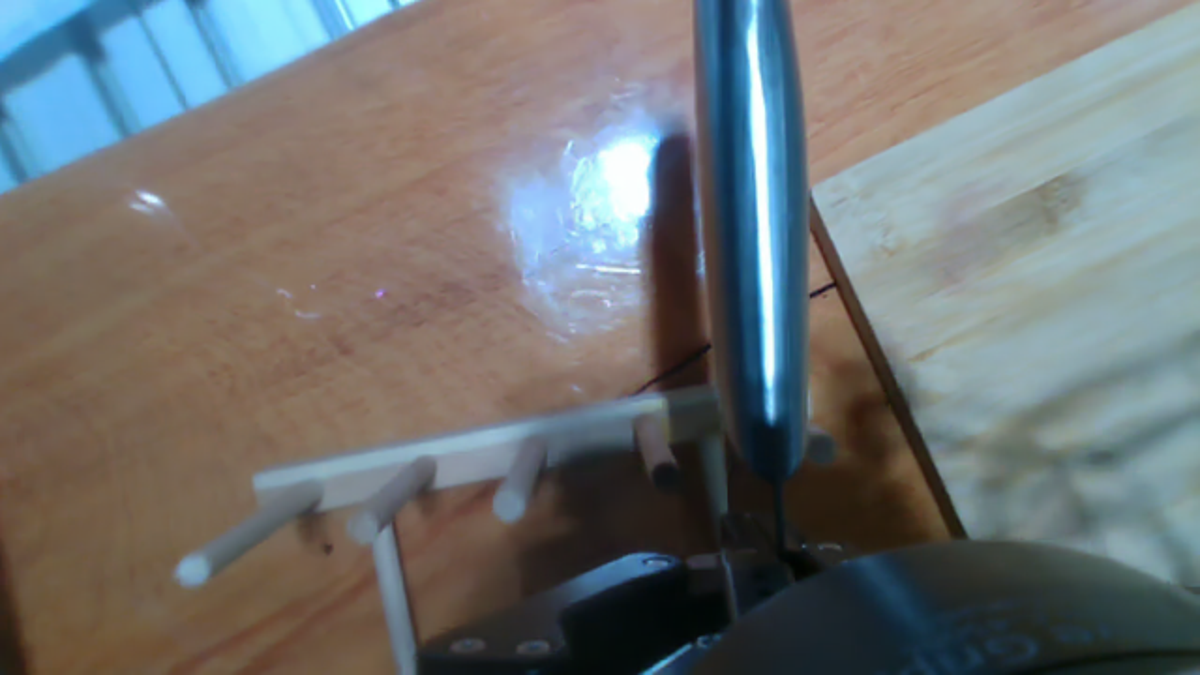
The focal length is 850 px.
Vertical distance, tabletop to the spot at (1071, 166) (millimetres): 18
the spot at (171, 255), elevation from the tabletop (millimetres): 0
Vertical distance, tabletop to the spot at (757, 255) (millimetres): 159
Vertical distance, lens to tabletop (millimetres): 334
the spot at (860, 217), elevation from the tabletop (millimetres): 18
